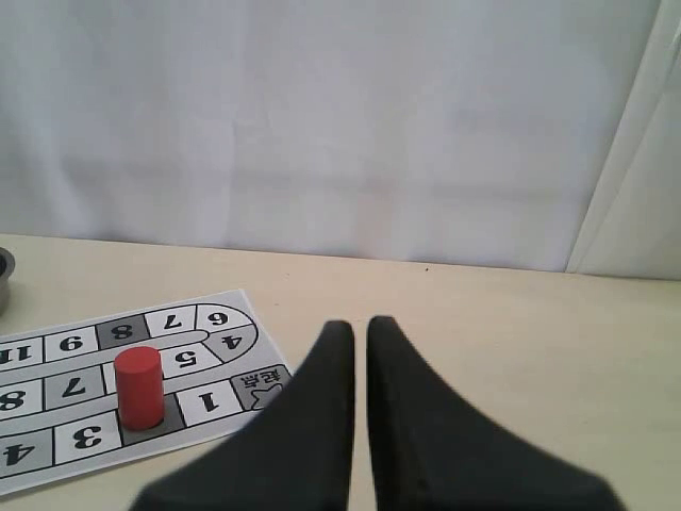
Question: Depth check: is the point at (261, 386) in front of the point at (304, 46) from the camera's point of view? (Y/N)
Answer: Y.

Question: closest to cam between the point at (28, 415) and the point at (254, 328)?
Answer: Comparing the point at (28, 415) and the point at (254, 328), the smaller distance from the camera belongs to the point at (28, 415).

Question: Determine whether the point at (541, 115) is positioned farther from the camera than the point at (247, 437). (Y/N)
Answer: Y.

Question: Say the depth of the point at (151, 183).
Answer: The camera sees the point at (151, 183) at a depth of 70.2 centimetres.

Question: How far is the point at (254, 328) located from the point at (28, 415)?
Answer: The 3D distance between the point at (254, 328) and the point at (28, 415) comes to 21.0 centimetres.

